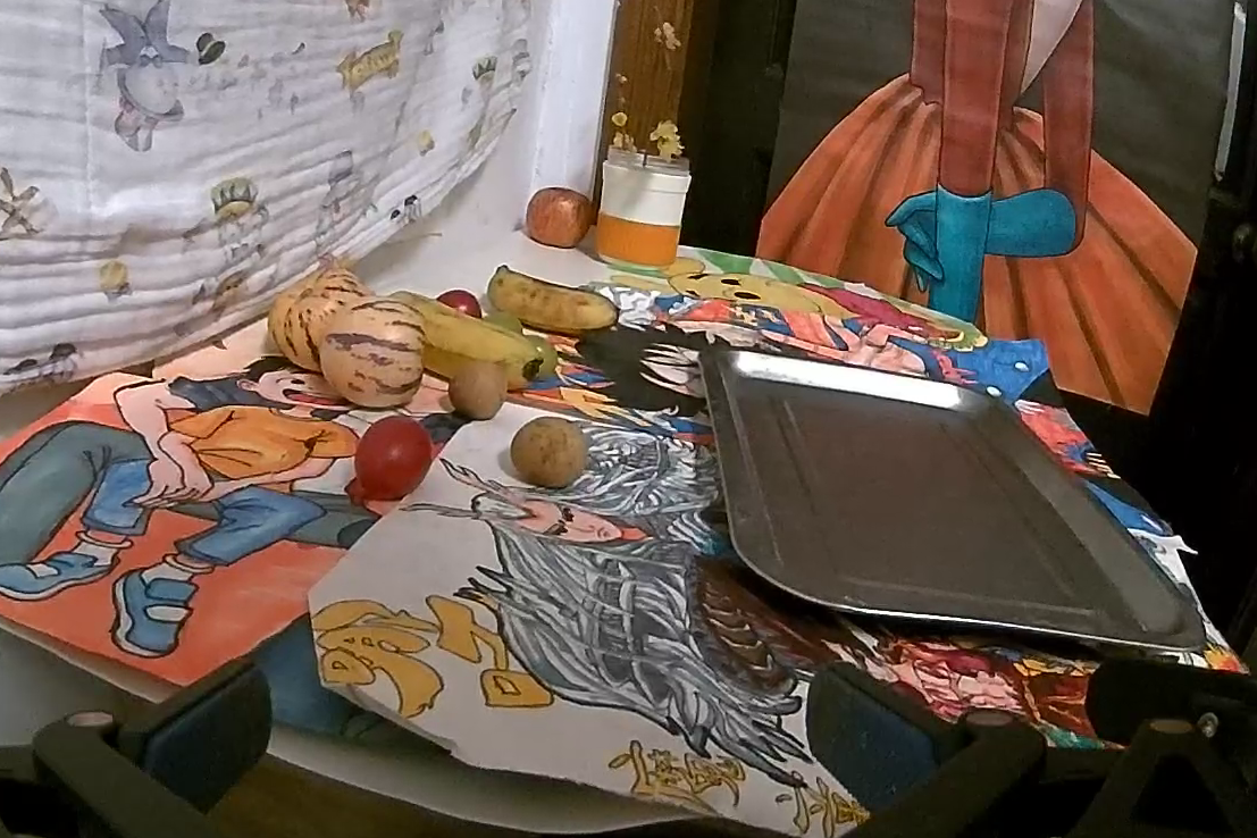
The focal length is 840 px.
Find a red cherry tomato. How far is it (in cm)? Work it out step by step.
Location: (394, 453)
Opposite edges: (388, 501), (398, 415)
Span in the image = √((398 - 388)² + (501 - 415)²) = 87 px
True span ≈ 3.1 cm
Depth = focal length · true span / span in the image = 840 · 3.1 / 87 = 29.9 cm
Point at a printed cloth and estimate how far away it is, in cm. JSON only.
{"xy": [48, 18], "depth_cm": 23.0}
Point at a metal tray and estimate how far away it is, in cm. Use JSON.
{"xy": [873, 494], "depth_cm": 36.6}
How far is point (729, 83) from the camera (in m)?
0.960
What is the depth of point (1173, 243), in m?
0.833
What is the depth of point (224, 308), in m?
0.391
